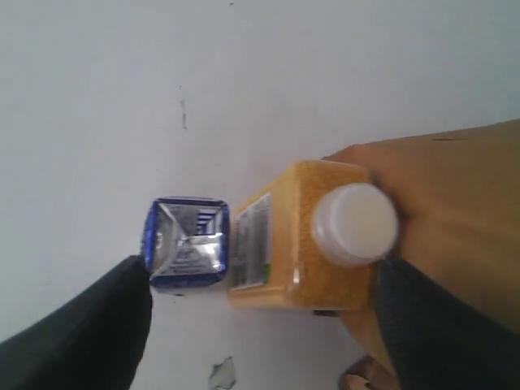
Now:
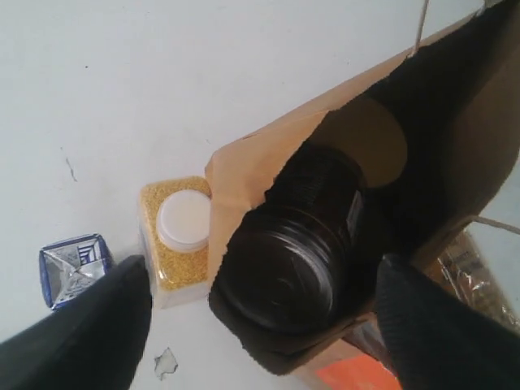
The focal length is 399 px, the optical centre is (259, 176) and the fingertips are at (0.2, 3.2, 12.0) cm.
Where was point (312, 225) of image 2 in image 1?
out of view
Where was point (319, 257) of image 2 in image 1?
out of view
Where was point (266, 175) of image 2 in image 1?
out of view
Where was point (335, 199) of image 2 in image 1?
out of view
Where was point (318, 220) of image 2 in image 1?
out of view
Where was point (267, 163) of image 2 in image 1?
out of view
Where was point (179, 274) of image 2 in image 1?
[312, 286]
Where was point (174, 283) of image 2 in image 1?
[304, 296]
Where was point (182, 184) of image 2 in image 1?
[344, 174]
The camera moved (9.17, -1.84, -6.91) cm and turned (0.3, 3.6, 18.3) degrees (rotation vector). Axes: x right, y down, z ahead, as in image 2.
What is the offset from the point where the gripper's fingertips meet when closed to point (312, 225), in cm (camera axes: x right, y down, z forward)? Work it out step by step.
In image 1: out of view, so can't triangulate
Estimated depth ≈ 22.2 cm
Right of the camera = (x - centre x) × depth / focal length = (312 - 259) × 22.2 / 399 = 2.9 cm
Down from the camera = (y - centre y) × depth / focal length = (225 - 176) × 22.2 / 399 = 2.7 cm
Offset = (right, down, depth) - fingertips = (2.9, 2.7, 22.2) - (0.2, 3.2, 12.0) = (2.7, -0.5, 10.2) cm
Between the fingers? no
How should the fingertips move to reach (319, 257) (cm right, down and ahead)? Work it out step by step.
In image 1: out of view, so can't triangulate
Estimated depth ≈ 21.5 cm
Right of the camera = (x - centre x) × depth / focal length = (319 - 259) × 21.5 / 399 = 3.2 cm
Down from the camera = (y - centre y) × depth / focal length = (257 - 176) × 21.5 / 399 = 4.4 cm
Offset = (right, down, depth) - fingertips = (3.2, 4.4, 21.5) - (0.2, 3.2, 12.0) = (3.0, 1.2, 9.5) cm
Between the fingers? no
